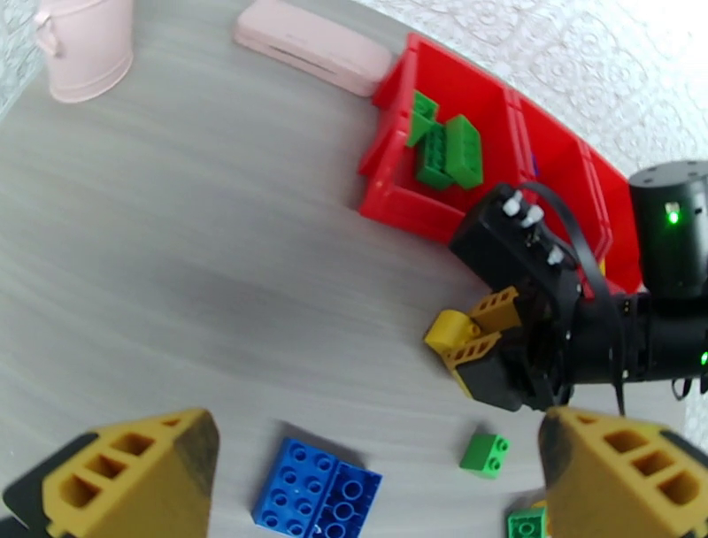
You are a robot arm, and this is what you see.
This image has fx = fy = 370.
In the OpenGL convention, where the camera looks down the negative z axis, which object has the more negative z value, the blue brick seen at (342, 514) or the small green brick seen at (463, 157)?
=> The small green brick
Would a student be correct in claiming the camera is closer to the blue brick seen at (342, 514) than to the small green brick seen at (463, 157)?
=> Yes
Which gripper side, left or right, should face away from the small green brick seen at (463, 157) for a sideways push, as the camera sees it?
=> Left
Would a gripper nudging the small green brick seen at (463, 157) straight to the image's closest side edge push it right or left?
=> Right
